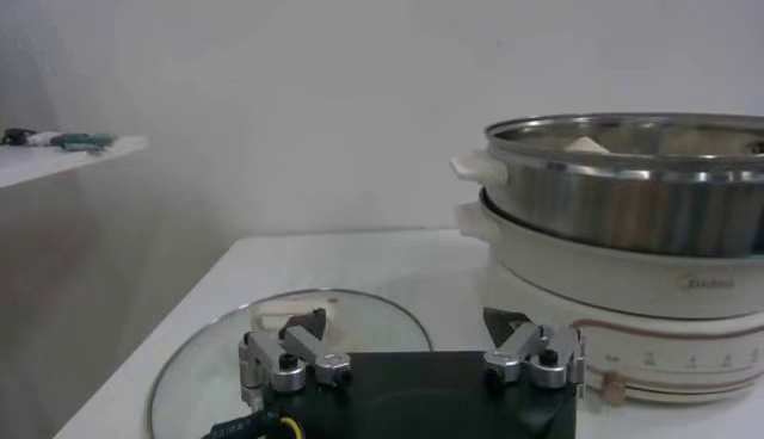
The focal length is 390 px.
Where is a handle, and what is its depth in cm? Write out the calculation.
Pixel: (475, 166)
Edge pixels: (451, 168), (505, 168)
Apparent size = 505 - 451 = 54 px
Real size ≈ 5.1 cm
Distance from the camera = focal length · real size / apparent size = 390 · 5.1 / 54 = 36.8 cm
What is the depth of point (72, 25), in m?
0.623
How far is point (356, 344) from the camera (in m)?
0.436
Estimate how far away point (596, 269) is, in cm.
31.4
